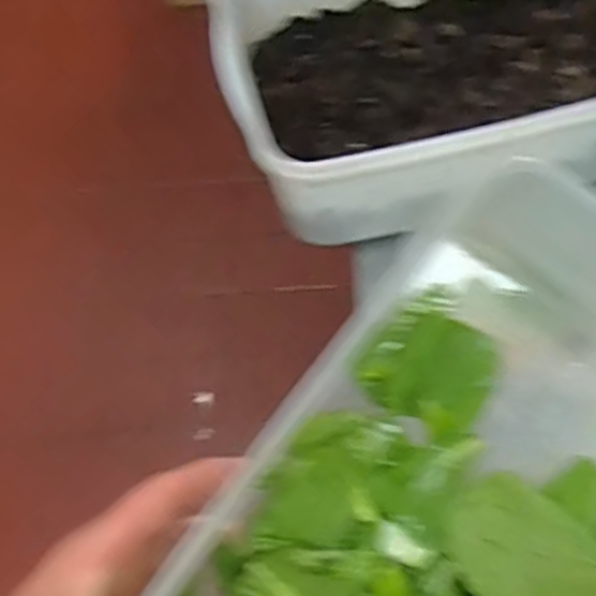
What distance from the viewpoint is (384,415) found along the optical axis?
35.7 centimetres

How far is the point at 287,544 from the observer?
1.134 feet

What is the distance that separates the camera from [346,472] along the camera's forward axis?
0.35 meters

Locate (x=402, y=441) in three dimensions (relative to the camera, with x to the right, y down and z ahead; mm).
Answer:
(52, 71, 360)

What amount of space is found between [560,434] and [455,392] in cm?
6.0

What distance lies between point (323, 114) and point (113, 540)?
1.524ft

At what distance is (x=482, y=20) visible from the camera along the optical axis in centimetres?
70.9

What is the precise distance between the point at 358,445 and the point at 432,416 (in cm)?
4.1

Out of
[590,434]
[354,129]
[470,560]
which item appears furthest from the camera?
[354,129]

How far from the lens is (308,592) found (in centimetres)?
33.9

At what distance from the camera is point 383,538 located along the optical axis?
1.130ft

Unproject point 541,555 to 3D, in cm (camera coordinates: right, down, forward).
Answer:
(11.1, 11.7, 32.3)

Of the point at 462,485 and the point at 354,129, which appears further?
the point at 354,129

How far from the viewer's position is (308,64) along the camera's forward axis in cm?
68.4

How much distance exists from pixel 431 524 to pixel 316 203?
28.1 centimetres

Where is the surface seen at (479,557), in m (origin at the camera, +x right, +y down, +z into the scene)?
(0.084, 0.120, 0.331)

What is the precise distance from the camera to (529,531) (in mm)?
335

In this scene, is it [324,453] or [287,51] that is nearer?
[324,453]

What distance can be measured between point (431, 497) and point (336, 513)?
48mm

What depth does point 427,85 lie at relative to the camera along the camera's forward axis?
2.174 feet

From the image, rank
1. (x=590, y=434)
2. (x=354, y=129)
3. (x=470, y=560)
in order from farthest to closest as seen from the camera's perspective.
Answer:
(x=354, y=129) → (x=590, y=434) → (x=470, y=560)

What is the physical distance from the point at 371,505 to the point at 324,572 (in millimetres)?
37

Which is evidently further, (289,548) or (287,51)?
(287,51)
